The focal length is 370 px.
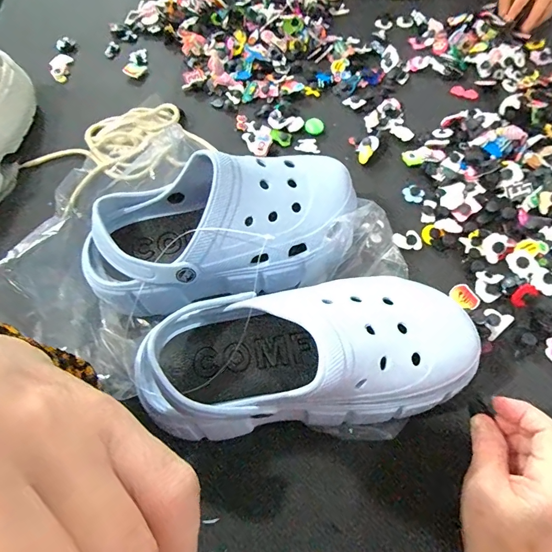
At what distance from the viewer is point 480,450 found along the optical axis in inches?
10.53

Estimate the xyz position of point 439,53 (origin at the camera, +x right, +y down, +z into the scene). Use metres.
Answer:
(0.244, -0.333, 0.554)

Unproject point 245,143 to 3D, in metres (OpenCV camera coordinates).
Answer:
(-0.040, -0.173, 0.485)

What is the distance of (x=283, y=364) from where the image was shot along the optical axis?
290 mm

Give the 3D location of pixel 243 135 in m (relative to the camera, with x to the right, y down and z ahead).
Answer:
(-0.043, -0.183, 0.484)

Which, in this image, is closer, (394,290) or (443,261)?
(394,290)

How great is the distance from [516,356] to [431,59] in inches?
17.24

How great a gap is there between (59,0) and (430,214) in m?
0.916

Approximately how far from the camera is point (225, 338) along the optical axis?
30.0cm

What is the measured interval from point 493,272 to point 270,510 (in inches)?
11.94

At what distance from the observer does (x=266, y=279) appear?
0.340 meters

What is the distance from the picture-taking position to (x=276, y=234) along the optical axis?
12.90 inches

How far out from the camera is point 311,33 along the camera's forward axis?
570 mm

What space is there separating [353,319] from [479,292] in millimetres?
182

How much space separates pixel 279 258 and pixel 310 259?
29mm

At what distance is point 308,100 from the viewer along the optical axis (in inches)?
20.34

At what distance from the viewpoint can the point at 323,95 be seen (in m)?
0.523

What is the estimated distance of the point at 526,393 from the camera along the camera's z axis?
0.321 meters

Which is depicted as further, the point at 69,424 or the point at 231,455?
the point at 231,455

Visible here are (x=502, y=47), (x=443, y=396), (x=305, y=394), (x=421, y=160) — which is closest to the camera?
(x=305, y=394)

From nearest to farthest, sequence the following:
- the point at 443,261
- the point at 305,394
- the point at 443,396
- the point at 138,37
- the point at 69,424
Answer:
the point at 69,424, the point at 305,394, the point at 443,396, the point at 443,261, the point at 138,37

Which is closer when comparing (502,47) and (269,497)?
(269,497)

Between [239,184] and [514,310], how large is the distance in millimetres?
288
